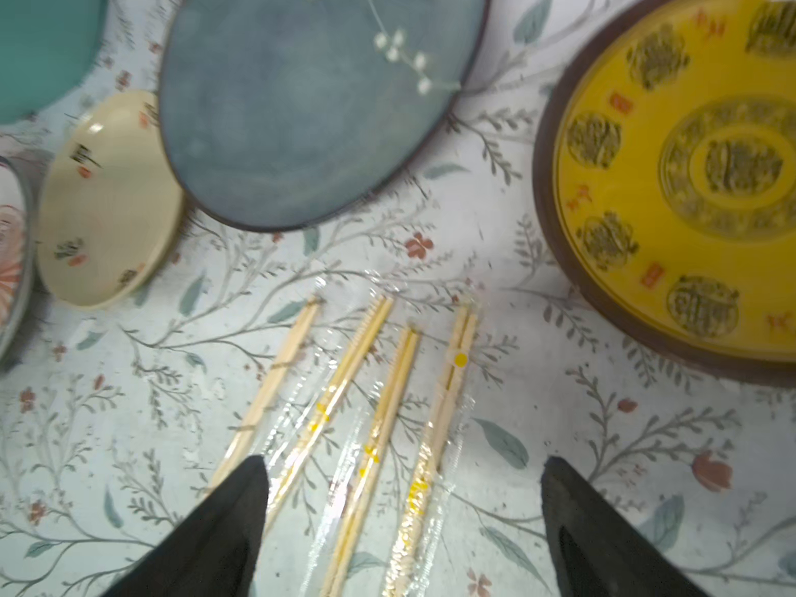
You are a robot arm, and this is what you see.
Operator: How does the arm need to move the fingertips, in the gripper frame, to reach the yellow plate near (113,194)? [cm]
Robot: left: 22.9 centimeters / up: 2.6 centimeters / forward: 20.3 centimeters
